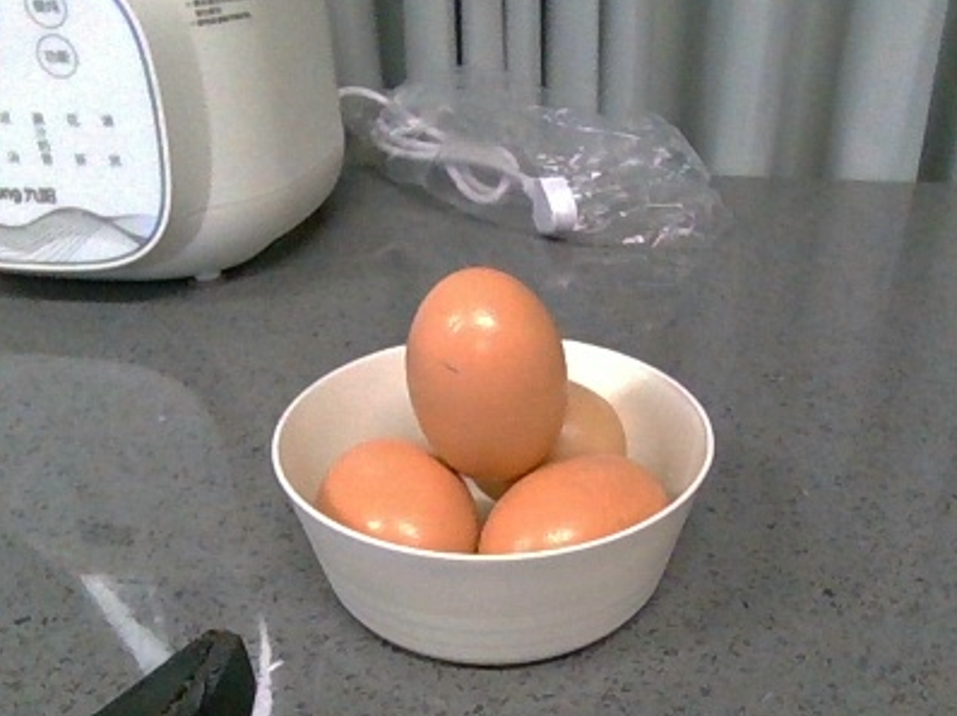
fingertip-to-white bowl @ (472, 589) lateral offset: 2.5 centimeters to the left.
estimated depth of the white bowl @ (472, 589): 22.1 centimeters.
